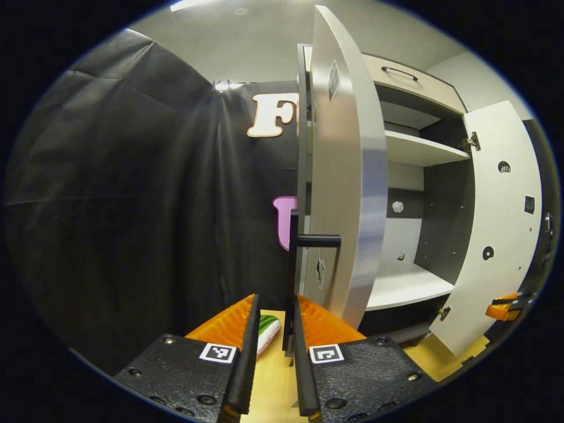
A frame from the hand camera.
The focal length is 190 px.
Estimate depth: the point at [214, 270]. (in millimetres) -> 388 mm.
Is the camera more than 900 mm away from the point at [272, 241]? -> No.
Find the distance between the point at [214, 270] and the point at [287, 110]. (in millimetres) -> 433 mm.
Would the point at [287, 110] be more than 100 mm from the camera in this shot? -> Yes.
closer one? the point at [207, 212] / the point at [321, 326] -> The point at [321, 326].
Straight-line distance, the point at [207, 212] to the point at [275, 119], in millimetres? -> 268 mm.
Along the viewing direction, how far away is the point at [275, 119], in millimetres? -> 355 mm.
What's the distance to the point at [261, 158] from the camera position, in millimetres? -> 377 mm.
